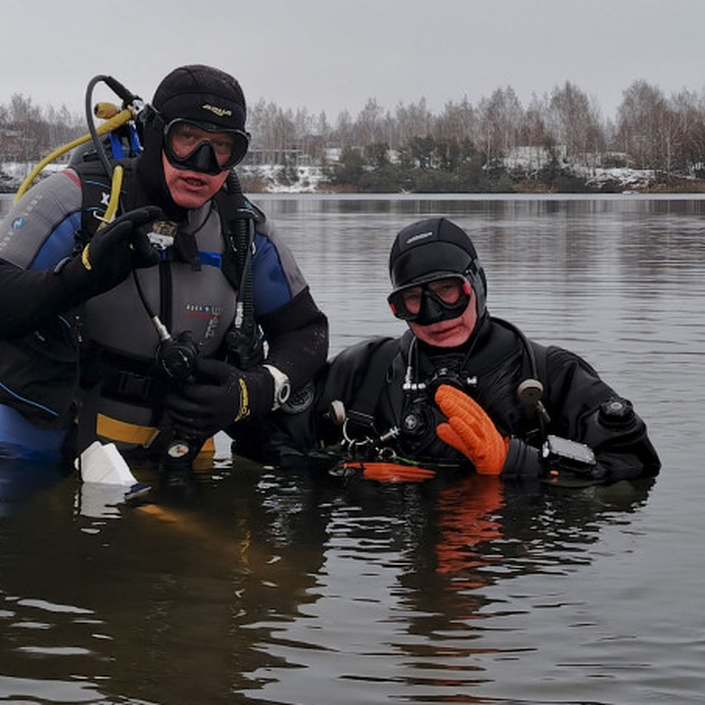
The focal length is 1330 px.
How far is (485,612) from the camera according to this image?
12.0ft

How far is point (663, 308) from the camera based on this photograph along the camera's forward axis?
12.3 metres

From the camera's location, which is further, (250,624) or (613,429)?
(613,429)

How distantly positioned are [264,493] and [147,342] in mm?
753

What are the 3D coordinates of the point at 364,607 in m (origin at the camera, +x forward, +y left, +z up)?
(3.68, -0.03, -0.70)

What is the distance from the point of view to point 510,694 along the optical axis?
299 cm

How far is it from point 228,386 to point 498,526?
3.84ft

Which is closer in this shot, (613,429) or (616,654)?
(616,654)

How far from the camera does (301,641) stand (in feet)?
11.0

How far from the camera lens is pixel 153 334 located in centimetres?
512

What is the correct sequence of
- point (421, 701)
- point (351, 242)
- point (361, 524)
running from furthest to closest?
point (351, 242) > point (361, 524) > point (421, 701)

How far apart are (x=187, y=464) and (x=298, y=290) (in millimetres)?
883

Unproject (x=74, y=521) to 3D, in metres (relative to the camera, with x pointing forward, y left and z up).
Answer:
(4.58, 0.97, -0.59)

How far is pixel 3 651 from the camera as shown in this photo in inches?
126

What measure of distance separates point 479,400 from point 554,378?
324 mm

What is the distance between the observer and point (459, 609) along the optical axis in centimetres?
367

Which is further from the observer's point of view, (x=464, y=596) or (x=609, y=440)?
(x=609, y=440)

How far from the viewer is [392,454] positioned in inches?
216

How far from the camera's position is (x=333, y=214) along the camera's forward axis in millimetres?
42819

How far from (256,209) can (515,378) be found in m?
1.29

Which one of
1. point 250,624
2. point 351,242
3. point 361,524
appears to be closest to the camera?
point 250,624

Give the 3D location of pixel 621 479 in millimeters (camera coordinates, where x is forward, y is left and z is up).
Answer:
(5295, -1055, -499)

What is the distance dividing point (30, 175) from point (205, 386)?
3.97ft
